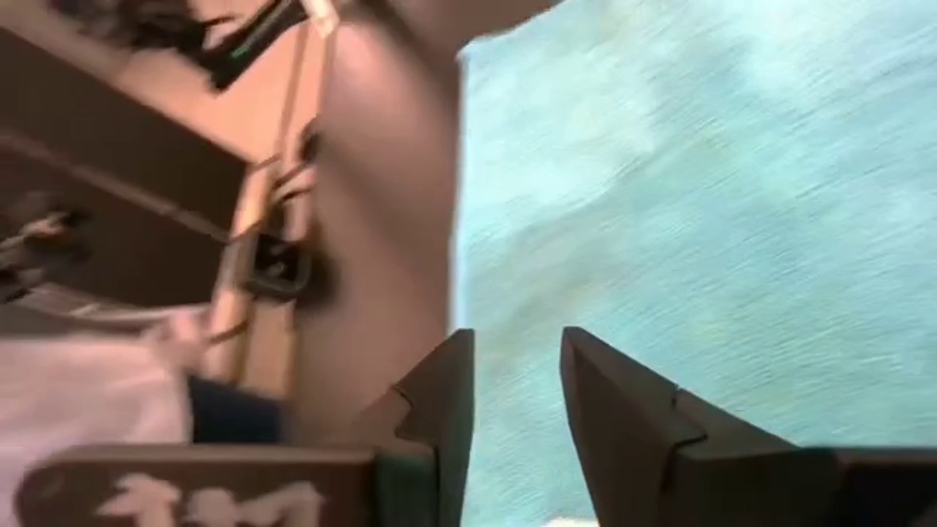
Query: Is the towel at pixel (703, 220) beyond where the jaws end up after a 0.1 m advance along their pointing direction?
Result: no
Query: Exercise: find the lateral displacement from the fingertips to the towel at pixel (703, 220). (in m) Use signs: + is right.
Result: 0.081
